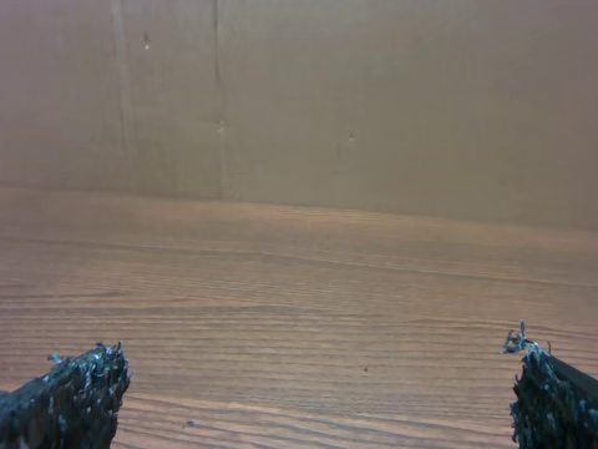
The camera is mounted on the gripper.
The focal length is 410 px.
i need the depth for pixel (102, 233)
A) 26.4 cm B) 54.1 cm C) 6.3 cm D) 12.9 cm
B
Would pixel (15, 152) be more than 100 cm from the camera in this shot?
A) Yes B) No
B
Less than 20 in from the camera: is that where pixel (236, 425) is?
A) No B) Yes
B
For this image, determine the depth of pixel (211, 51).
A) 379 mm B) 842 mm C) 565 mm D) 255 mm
C
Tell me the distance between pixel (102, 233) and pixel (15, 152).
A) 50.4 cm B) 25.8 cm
B
